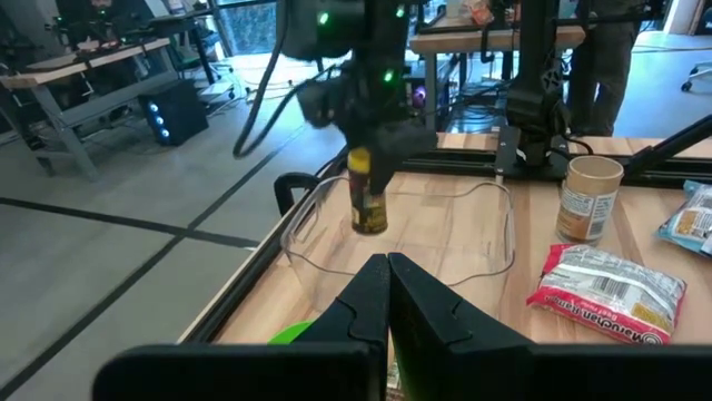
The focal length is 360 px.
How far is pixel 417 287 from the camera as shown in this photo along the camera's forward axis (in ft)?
0.265

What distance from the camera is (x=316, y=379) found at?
0.035 metres

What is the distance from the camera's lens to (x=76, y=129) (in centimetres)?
333.7

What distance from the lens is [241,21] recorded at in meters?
4.959

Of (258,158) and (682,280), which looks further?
(258,158)

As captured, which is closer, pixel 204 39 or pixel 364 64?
pixel 364 64

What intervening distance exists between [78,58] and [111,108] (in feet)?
1.422

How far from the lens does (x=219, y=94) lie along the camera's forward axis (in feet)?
14.176

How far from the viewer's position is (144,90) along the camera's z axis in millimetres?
3370

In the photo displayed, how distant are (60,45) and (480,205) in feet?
13.122

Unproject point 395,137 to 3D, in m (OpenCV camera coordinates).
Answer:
(0.035, -0.063, 0.340)

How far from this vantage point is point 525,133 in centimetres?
61.0

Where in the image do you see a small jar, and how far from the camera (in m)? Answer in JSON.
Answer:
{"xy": [367, 201], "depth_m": 0.443}

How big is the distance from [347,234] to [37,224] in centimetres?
305.3

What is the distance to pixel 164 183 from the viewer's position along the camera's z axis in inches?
112.34

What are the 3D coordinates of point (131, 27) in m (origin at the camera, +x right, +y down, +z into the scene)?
(-2.174, -1.695, 3.419)

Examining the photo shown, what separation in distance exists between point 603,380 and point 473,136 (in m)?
0.830

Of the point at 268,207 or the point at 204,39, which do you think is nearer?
the point at 268,207
